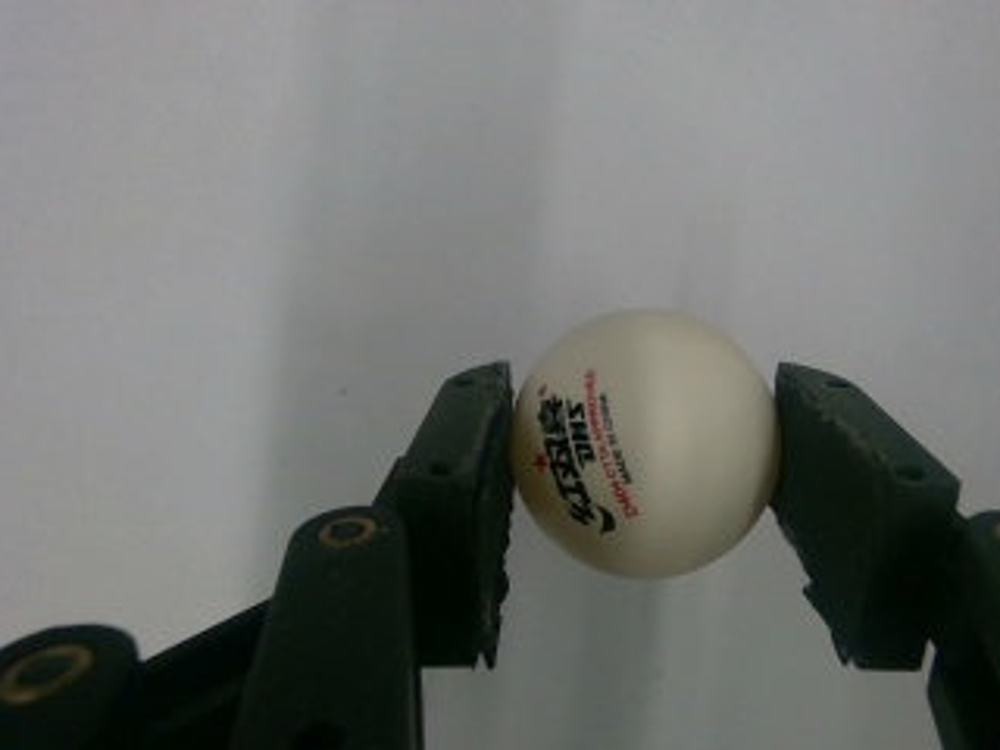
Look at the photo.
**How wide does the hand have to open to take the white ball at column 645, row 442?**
Roughly 3.4 centimetres

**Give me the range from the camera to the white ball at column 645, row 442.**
Roughly 7.9 centimetres

